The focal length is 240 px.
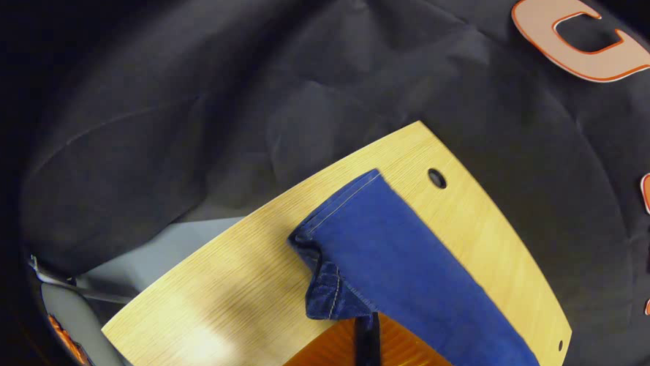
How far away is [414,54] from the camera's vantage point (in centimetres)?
48.5

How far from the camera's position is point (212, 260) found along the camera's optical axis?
0.758ft

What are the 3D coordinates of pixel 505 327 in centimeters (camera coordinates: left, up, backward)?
(-38.2, -34.9, -29.8)

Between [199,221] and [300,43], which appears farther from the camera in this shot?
[199,221]

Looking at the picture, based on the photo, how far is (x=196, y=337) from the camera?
170 millimetres

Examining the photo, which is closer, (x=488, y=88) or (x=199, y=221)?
(x=488, y=88)

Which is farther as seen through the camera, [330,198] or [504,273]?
[504,273]

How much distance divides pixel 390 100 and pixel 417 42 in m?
0.209

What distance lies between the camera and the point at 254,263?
247 millimetres

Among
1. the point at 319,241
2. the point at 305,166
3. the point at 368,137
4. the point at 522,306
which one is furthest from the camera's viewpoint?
the point at 305,166

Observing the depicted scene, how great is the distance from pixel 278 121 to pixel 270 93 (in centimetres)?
11.5

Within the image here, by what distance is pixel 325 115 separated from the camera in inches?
27.18

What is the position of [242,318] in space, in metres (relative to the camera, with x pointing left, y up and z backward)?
(0.099, -0.158, -0.204)

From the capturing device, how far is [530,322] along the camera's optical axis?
1.076 feet

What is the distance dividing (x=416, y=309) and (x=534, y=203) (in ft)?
1.539

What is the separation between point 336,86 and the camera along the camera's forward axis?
621mm

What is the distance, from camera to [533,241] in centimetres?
47.1

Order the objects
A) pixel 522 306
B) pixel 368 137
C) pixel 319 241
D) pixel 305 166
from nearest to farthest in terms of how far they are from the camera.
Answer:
pixel 319 241
pixel 522 306
pixel 368 137
pixel 305 166

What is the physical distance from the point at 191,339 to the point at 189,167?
59.9 centimetres

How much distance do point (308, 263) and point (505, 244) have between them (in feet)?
1.740

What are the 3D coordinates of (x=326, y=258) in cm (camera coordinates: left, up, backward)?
(0.0, -10.7, -28.2)

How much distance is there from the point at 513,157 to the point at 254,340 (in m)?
0.651

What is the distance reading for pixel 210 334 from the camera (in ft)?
0.588
